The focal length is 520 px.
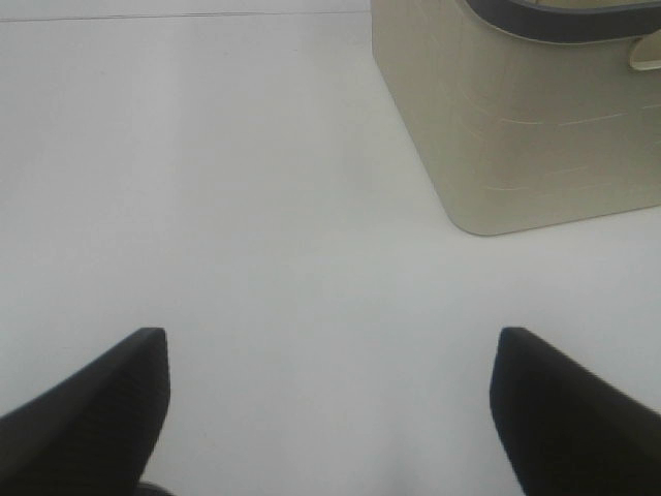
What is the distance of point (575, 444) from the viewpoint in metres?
0.087

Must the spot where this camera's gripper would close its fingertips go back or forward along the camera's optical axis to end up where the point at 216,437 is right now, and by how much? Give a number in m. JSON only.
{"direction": "forward", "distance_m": 0.227}

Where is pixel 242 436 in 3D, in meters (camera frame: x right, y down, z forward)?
(-0.059, 0.138, 0.347)

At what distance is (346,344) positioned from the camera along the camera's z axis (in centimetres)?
38.6

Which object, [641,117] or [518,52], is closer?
[518,52]

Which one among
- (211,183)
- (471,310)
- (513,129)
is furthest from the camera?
(211,183)

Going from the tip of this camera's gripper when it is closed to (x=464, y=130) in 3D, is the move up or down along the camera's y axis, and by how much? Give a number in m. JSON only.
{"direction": "up", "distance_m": 0.103}

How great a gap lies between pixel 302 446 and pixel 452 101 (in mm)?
261

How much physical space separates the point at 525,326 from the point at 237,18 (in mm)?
523

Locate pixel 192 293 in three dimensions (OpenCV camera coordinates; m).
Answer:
(-0.111, 0.051, 0.415)

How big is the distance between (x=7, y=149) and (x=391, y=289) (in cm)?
40.8

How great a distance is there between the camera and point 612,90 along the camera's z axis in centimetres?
32.6

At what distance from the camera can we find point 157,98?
57.2cm

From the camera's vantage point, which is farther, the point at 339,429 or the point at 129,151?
the point at 129,151

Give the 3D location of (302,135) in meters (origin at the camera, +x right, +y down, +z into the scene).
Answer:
(-0.029, -0.097, 0.532)

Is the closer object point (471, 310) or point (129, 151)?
point (471, 310)

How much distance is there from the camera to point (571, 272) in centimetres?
42.4

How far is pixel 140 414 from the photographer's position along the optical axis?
0.338ft

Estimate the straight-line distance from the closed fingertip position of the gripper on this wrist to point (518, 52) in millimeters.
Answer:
244

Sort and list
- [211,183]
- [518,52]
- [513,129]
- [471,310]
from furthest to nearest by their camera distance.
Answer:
1. [211,183]
2. [471,310]
3. [513,129]
4. [518,52]

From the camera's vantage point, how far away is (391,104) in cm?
56.1

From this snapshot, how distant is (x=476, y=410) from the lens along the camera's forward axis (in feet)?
1.161

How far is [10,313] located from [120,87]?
287mm

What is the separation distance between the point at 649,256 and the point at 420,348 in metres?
0.213

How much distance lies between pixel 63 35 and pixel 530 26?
592 mm

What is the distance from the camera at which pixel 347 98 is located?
56.9 cm

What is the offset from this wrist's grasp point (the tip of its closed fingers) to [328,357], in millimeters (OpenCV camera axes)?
(-2, 62, 260)
